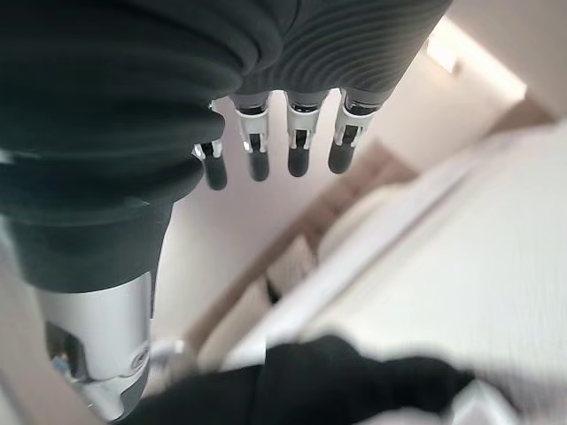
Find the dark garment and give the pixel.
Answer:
(337, 380)

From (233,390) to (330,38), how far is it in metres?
0.16

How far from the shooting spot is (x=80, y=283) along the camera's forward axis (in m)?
0.07

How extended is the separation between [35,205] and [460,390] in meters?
0.18

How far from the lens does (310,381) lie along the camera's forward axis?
0.14 metres

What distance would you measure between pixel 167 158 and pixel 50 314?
0.164ft

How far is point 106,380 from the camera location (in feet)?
0.27

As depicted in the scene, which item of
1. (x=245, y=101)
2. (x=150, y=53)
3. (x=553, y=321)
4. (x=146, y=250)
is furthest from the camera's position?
(x=553, y=321)

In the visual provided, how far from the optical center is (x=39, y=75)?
43mm

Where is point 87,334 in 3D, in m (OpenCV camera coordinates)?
(-0.047, 0.028, 0.072)

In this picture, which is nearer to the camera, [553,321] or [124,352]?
[124,352]

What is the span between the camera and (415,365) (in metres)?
0.14

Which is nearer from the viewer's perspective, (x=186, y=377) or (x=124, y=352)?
(x=124, y=352)

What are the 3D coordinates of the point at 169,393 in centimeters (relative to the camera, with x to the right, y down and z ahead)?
(-5.6, 9.3, 15.6)

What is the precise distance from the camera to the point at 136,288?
7.5 cm

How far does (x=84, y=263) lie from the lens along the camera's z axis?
0.06 metres

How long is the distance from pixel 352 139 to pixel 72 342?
0.15 m

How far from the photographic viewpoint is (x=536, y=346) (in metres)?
0.20
